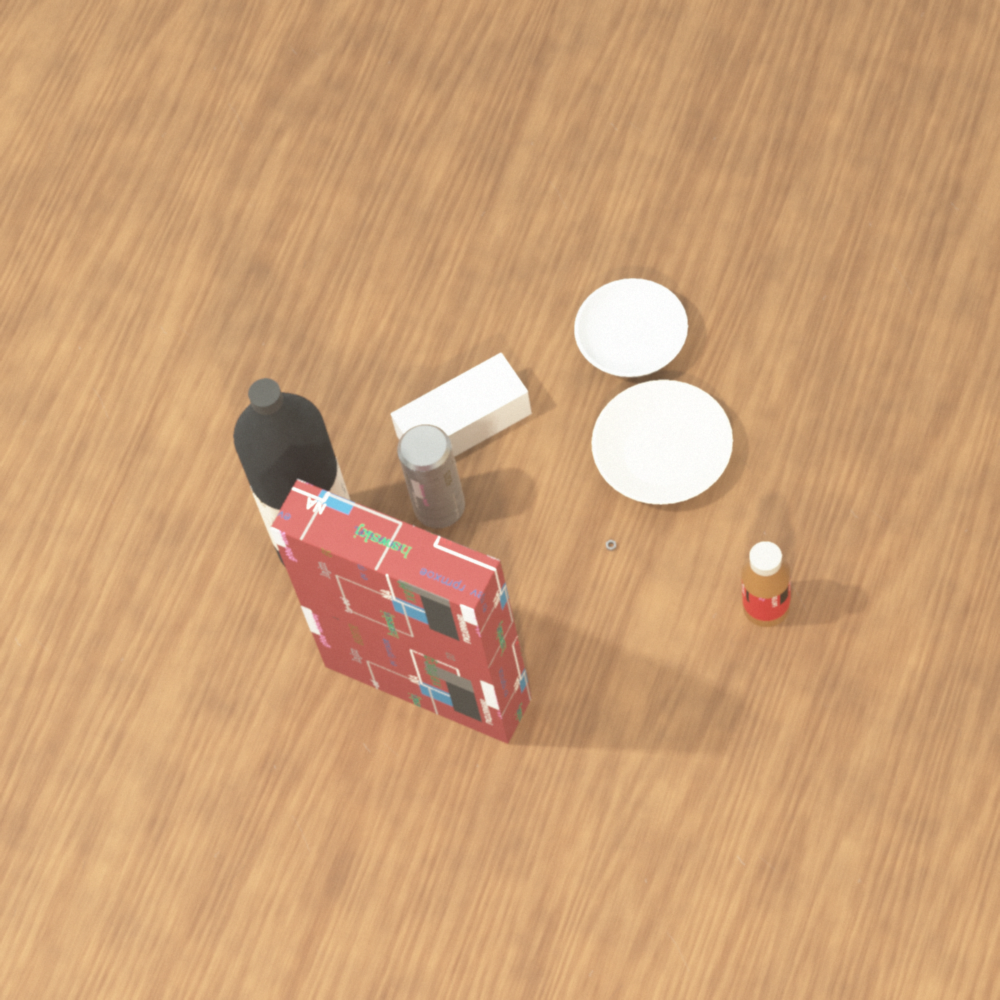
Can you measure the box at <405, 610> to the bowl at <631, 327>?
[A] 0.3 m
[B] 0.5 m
B
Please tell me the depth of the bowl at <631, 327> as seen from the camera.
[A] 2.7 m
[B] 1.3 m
A
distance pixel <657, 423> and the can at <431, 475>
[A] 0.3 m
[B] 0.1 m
A
